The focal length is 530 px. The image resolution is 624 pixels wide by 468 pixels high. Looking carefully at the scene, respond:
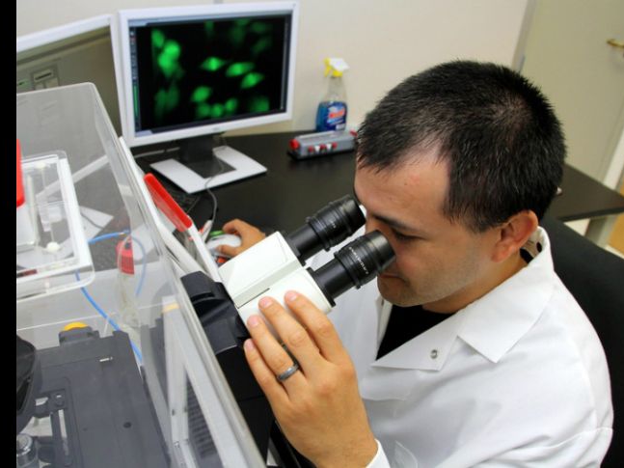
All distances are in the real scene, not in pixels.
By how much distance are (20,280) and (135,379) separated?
17 centimetres

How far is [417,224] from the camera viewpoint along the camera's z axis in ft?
2.77

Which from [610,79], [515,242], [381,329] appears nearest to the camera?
[515,242]

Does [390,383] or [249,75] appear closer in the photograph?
[390,383]

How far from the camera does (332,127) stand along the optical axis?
6.85ft

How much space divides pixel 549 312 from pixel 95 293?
77cm

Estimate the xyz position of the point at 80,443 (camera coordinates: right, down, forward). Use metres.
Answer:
(-0.24, 0.22, 0.55)

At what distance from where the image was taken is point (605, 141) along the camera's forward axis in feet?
10.3

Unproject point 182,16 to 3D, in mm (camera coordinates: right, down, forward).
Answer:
(-358, -602, 1480)

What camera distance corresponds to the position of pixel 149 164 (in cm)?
176

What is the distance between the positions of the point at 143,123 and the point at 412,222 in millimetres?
1043

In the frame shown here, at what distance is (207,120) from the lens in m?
1.71

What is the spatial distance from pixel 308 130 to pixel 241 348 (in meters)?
1.58

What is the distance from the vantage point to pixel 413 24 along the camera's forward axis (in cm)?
210

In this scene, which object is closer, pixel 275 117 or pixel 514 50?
pixel 275 117

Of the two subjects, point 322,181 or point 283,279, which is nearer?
point 283,279

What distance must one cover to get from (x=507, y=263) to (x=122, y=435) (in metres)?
0.76

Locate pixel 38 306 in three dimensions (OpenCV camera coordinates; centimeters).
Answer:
(-35, 9, 69)

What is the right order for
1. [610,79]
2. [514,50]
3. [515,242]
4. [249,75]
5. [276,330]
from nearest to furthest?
[276,330]
[515,242]
[249,75]
[514,50]
[610,79]

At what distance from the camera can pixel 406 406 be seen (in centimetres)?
104

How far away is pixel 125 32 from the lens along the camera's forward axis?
4.64ft

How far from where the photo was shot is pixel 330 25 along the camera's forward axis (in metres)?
1.96

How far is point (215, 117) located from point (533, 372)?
1236 millimetres
